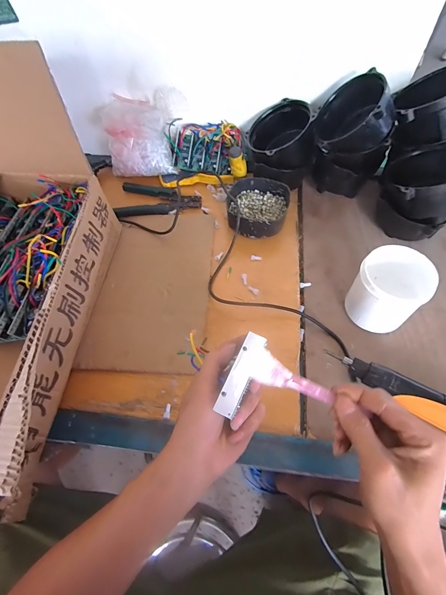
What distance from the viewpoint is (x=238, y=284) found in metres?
0.531

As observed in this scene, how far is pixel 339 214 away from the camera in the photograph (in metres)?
0.616

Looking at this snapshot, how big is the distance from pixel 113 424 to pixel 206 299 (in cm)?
23.5

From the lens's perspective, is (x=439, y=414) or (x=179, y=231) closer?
(x=439, y=414)

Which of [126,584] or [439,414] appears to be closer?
[126,584]

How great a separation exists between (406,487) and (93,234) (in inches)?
19.45

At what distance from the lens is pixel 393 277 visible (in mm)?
417

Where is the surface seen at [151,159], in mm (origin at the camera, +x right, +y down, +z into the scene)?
(-158, -306, 656)

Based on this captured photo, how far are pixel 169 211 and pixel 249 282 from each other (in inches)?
9.47

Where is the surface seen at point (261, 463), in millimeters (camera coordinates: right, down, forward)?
(51, 219, 390)

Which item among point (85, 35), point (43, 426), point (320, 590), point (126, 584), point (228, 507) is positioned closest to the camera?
point (126, 584)

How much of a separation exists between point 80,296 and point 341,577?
1.810 ft

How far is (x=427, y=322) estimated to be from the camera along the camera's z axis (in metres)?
0.475

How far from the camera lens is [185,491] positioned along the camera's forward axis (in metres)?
0.270

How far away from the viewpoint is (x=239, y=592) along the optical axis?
42.6 centimetres

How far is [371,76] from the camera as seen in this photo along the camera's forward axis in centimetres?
52.0

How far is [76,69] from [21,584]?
0.822 m

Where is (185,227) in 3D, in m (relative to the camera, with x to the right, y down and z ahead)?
(-0.078, -0.144, 0.612)

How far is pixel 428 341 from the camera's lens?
45.9 centimetres

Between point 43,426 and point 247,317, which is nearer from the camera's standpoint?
point 43,426

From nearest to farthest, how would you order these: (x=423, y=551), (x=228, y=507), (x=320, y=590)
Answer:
(x=423, y=551), (x=320, y=590), (x=228, y=507)

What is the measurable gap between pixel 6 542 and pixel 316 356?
548 millimetres

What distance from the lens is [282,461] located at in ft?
1.275
